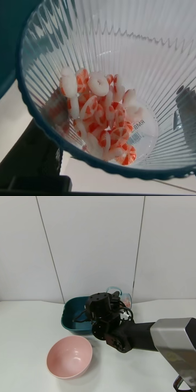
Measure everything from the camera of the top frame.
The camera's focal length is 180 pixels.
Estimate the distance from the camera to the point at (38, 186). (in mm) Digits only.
64
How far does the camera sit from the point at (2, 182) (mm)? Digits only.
65
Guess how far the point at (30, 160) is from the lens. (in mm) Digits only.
72
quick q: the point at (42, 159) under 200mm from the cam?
Yep.
